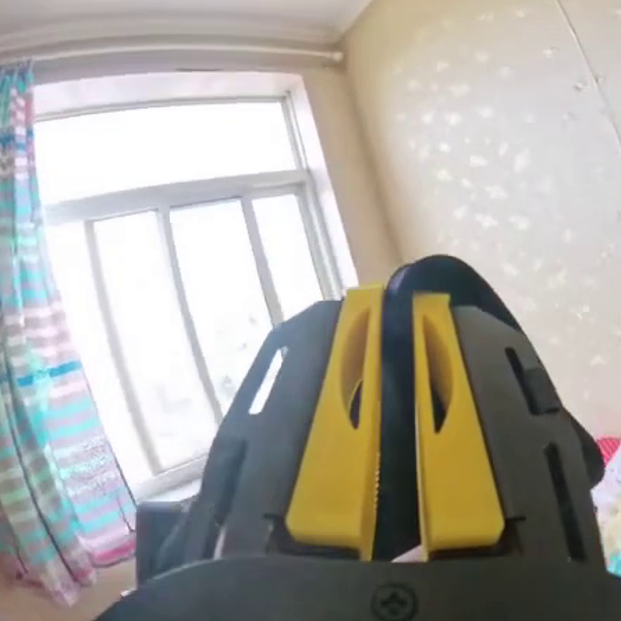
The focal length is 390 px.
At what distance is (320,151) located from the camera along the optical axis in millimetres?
1976

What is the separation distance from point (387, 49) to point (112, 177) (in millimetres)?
1511

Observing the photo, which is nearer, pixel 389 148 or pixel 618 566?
pixel 618 566

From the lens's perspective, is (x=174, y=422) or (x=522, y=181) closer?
(x=522, y=181)

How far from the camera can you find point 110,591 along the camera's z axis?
1.220 meters

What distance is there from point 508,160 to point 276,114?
4.743ft

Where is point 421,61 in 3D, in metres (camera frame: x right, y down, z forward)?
(0.457, -1.140, 1.518)

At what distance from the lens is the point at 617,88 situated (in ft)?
2.702

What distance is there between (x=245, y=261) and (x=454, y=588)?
1983 mm

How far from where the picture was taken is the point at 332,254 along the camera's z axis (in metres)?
2.088

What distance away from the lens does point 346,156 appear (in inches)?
79.17

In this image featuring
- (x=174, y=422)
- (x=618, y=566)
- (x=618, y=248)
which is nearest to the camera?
(x=618, y=566)

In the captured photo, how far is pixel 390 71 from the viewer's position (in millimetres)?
1716

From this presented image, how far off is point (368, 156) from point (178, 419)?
1652 millimetres

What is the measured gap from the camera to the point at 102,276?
5.566ft

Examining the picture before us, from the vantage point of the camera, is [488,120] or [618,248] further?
[488,120]

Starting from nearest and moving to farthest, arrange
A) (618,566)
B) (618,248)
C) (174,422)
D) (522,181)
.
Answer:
(618,566)
(618,248)
(522,181)
(174,422)

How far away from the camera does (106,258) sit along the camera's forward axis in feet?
5.633

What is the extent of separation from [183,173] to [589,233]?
6.134 ft

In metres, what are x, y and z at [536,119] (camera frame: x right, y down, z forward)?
(0.770, -0.688, 1.117)

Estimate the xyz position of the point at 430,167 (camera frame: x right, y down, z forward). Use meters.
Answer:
(0.532, -0.657, 1.650)

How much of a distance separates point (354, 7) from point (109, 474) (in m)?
2.496

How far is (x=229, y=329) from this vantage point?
1.877 meters
